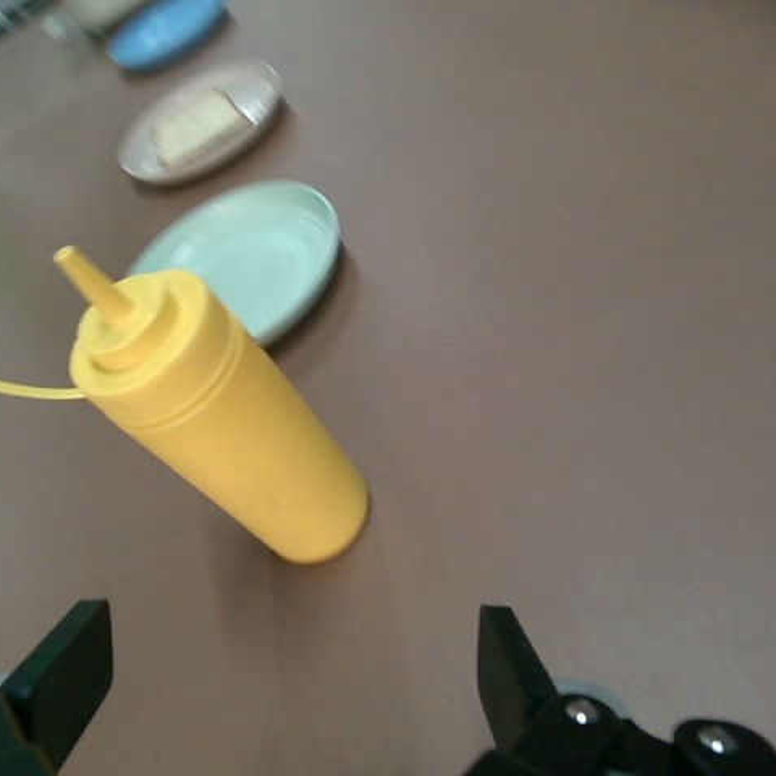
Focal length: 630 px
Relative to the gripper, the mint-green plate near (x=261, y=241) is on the left.
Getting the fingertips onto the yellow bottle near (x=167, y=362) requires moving 4.6 centimetres left, 6.3 centimetres up and 5.1 centimetres forward.
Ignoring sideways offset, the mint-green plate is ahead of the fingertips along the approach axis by 38.0 centimetres.
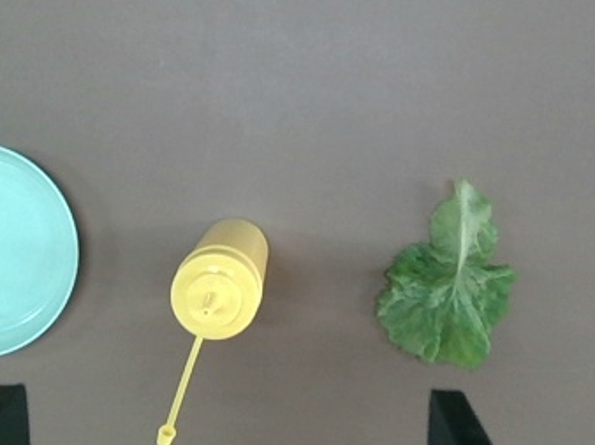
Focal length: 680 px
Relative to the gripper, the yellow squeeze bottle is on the left.
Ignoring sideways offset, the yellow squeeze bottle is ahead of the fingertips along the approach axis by 29.3 centimetres.
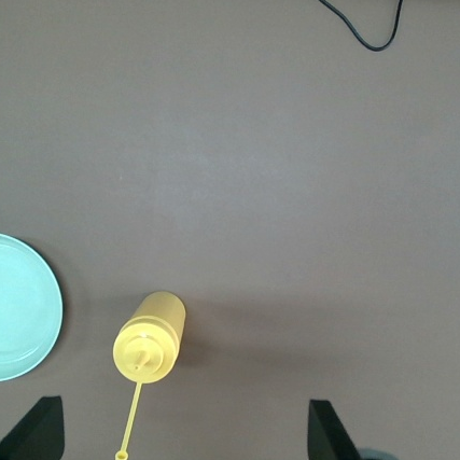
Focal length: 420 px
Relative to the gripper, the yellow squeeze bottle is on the left.
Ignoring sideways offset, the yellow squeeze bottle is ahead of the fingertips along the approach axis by 22.2 centimetres.
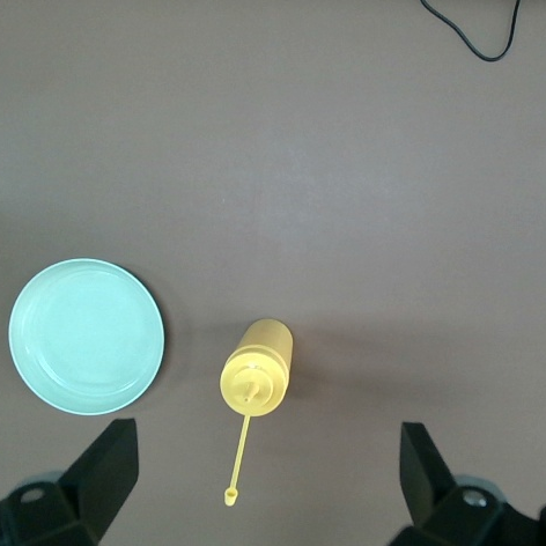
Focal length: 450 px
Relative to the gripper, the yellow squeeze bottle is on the left.
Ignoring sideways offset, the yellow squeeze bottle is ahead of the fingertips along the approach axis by 22.7 centimetres.
